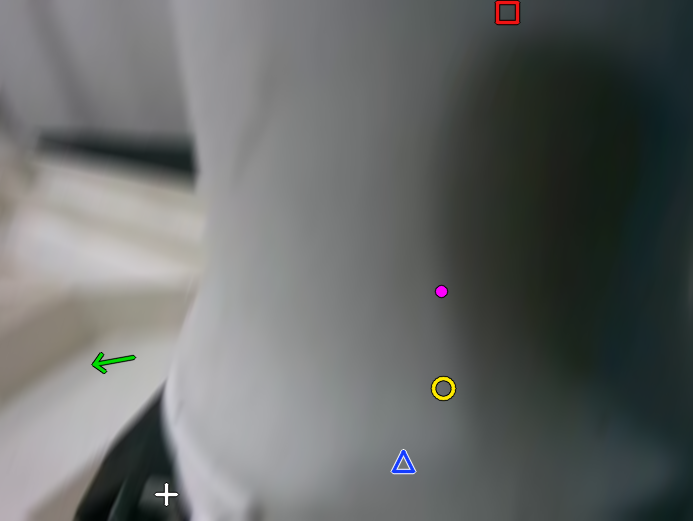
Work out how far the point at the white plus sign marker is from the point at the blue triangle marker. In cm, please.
~3.0 centimetres.
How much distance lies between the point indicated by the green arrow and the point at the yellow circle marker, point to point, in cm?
~23.8 centimetres.
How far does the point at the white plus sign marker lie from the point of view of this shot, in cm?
~6.1 centimetres.
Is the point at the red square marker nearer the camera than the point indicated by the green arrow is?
Yes.
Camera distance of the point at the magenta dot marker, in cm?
~9.7 centimetres.
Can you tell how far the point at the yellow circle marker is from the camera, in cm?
~9.0 centimetres.
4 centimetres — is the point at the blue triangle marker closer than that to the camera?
No.
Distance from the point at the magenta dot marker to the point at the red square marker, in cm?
~4.8 centimetres.
